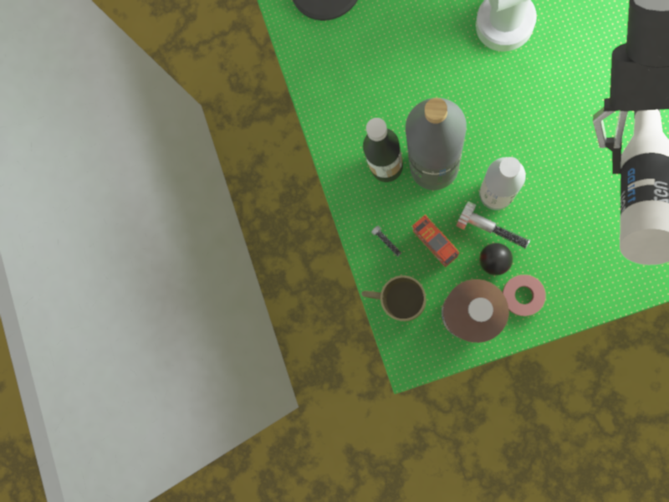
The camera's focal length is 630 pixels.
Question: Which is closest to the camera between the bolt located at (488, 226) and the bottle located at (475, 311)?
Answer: The bottle.

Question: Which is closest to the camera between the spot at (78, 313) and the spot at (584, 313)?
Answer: The spot at (78, 313).

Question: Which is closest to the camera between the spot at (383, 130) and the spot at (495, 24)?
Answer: The spot at (383, 130).

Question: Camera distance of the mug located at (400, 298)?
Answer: Approx. 1121 millimeters.

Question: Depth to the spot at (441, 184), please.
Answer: Approx. 1096 millimeters.

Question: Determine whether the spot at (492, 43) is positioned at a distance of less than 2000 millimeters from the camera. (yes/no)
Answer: Yes.

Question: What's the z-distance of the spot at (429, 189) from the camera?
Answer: Approx. 1137 millimeters.

